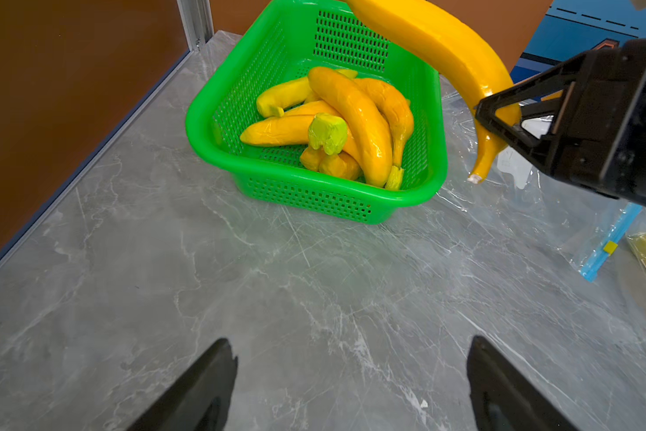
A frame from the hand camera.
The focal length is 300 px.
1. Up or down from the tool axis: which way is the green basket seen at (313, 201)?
down
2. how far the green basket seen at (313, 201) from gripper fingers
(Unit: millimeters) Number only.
232
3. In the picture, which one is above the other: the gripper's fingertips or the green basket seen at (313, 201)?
the green basket seen at (313, 201)
